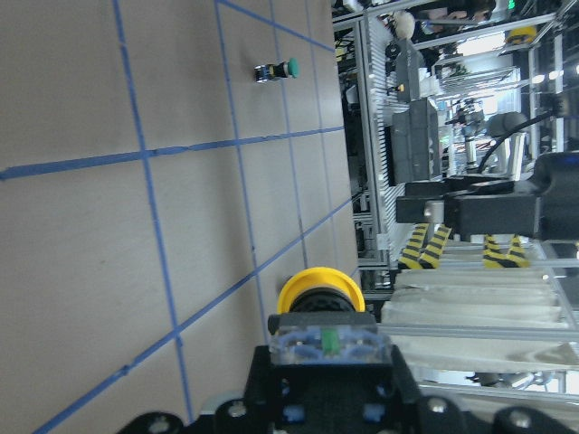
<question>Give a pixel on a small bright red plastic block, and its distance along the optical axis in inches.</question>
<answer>Small bright red plastic block not found</answer>
